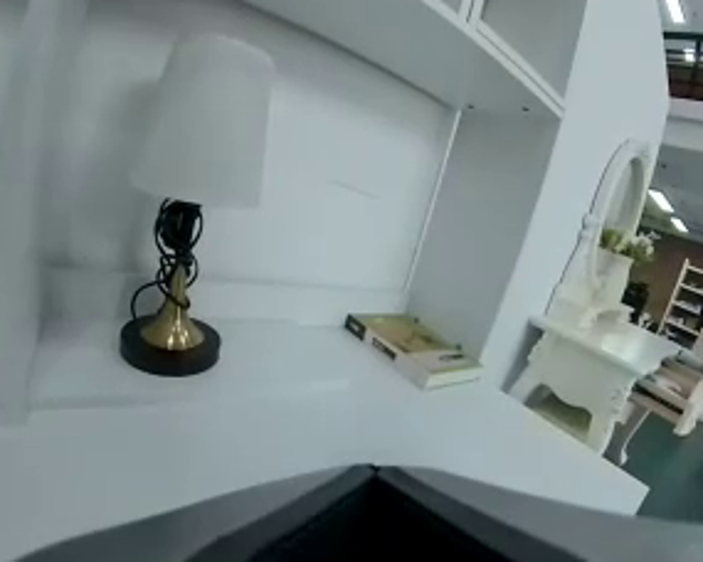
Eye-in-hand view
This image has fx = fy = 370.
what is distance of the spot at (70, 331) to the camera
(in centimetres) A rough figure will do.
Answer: 43 centimetres
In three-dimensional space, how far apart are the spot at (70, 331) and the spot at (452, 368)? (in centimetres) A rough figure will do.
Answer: 58 centimetres
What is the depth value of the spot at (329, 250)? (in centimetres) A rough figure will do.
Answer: 70 centimetres
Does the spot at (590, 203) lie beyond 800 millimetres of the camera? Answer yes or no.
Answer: yes
